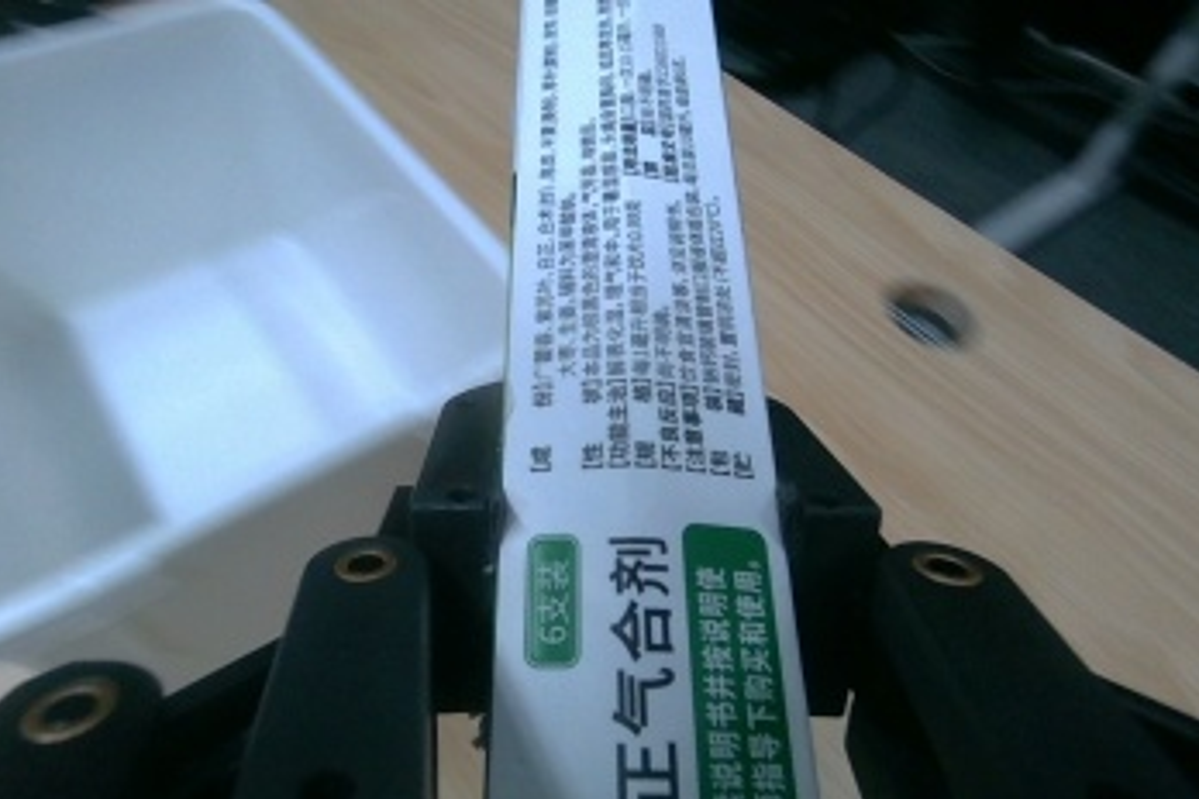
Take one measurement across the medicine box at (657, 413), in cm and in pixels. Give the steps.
Real span ≈ 2.9 cm
Opposite edges: (504, 413), (766, 413)
Span in the image = 766 - 504 = 262 px
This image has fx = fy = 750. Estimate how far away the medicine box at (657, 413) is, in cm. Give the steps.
Distance = focal length · real span / span in the image = 750 · 2.9 / 262 = 8.3 cm
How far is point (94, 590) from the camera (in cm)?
17.9
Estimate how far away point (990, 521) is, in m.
0.339
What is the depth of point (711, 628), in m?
0.070
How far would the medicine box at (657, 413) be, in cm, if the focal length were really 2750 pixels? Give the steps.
Distance = focal length · real span / span in the image = 2750 · 2.9 / 262 = 30.4 cm
